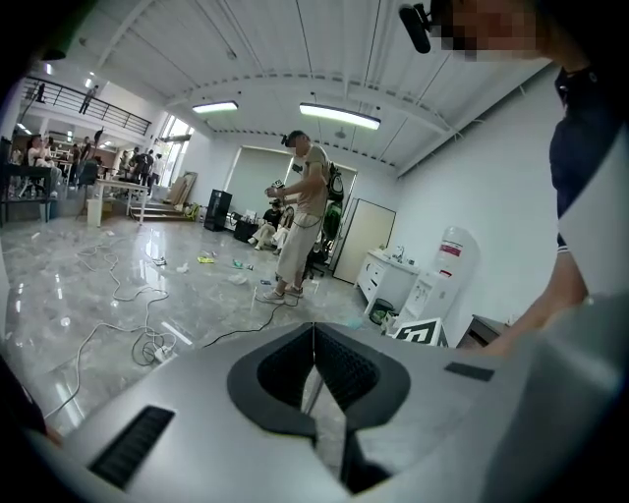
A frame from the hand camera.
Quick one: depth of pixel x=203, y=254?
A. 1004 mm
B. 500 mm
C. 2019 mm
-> C
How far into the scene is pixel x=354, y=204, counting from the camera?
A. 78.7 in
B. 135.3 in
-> B
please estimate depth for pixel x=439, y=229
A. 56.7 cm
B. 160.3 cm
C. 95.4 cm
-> B
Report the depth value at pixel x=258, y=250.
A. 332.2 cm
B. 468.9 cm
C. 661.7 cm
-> A
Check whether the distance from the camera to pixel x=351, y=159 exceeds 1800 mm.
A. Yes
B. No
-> A
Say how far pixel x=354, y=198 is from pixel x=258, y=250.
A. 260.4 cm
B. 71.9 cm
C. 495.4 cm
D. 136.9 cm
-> A
